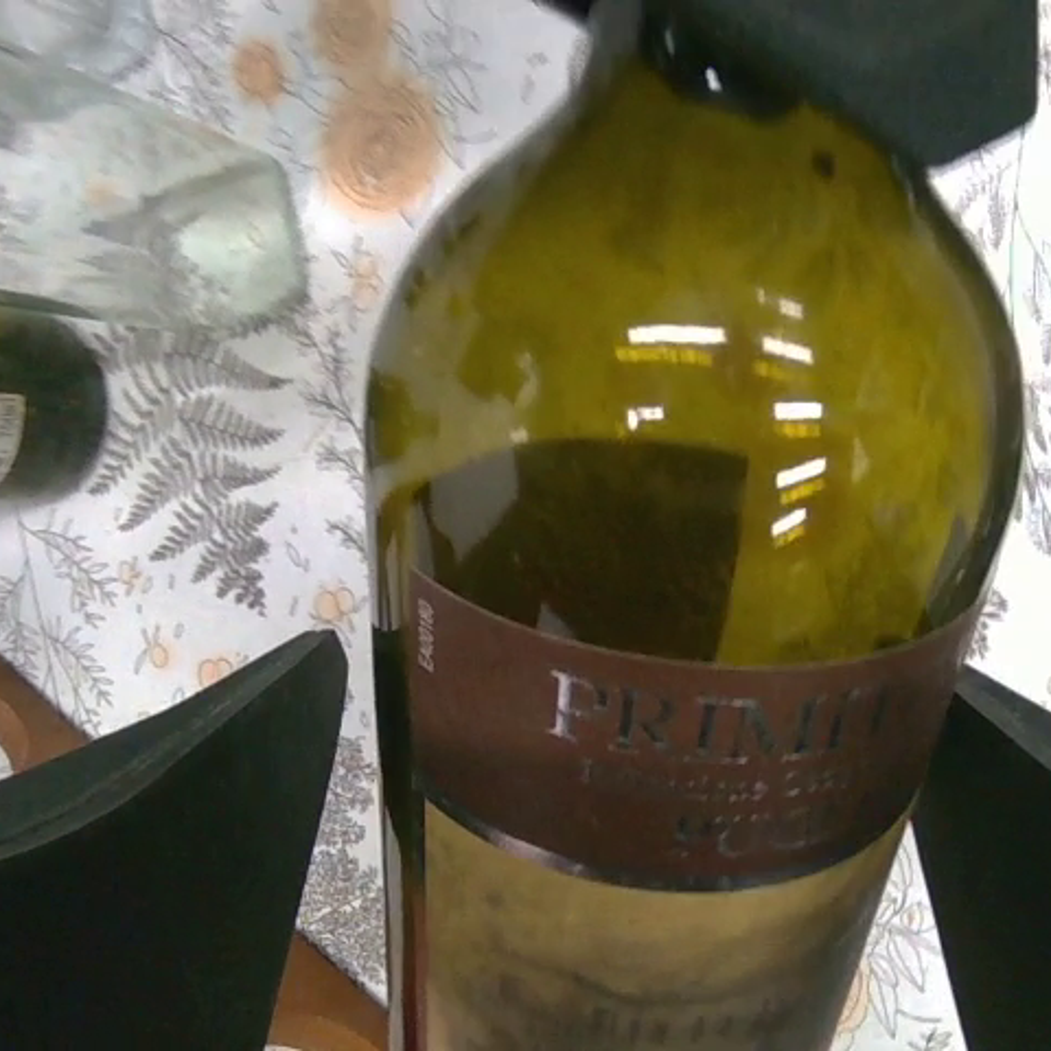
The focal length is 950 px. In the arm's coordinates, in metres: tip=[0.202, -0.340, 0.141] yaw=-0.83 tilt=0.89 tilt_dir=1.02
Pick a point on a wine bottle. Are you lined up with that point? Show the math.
Wine bottle: at (695, 436)
Where the gripper would land if it went straight down: (619, 653)
Offset right in the image: about 0.030 m
Offset up in the image: about 0.028 m
Image right, in the arm's axes = (cos(yaw), sin(yaw)) = (cos(-0.83), sin(-0.83)) = (0.675, -0.738)
Image up, in the arm's axes = (-sin(yaw), cos(yaw)) = (0.738, 0.675)
Move = offset right * image right + offset up * image up = 0.030 * (0.675, -0.738) + 0.028 * (0.738, 0.675) = (0.041, -0.003) m
New position = tip + move = (0.202, -0.340) + (0.041, -0.003) = (0.243, -0.343) m
Distance to move = sqrt(0.041^2 + (-0.003)^2) = 0.041 m
Lined up (within 0.02 m)? 0.041 >= 0.02, so no
